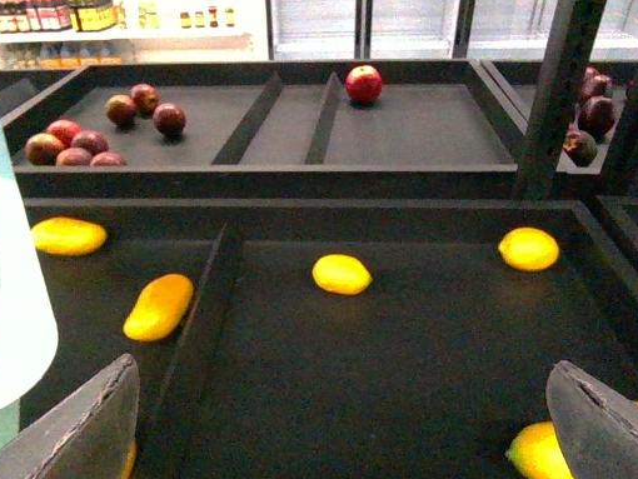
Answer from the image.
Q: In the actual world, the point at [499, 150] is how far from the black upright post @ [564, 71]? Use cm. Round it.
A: 39 centimeters
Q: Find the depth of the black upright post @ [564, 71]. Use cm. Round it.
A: 73 centimeters
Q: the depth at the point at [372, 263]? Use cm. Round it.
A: 80 centimeters
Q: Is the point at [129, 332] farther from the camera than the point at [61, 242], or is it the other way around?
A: the point at [61, 242]
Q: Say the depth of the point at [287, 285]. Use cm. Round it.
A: 76 centimeters
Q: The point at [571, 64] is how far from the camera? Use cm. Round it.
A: 72 centimeters
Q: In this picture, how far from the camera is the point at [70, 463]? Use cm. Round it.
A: 7 centimeters
